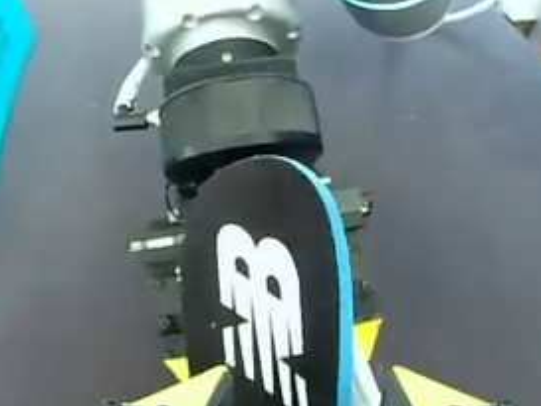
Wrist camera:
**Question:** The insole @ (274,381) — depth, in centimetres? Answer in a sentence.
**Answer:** In this image, the depth of the insole @ (274,381) is roughly 11.3 cm.

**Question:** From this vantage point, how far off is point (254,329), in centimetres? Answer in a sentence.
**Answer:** From where the picture was taken, point (254,329) is about 12.2 cm away.

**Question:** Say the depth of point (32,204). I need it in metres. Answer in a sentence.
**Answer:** Point (32,204) has a depth from the camera of 0.328 m.

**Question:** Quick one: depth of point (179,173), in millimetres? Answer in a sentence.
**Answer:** Along the camera's viewing axis, point (179,173) is 163 mm out.

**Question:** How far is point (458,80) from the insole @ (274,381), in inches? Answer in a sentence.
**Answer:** From point (458,80) to the insole @ (274,381) it is 15.7 in.

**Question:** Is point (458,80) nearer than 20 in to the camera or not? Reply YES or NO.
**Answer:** YES

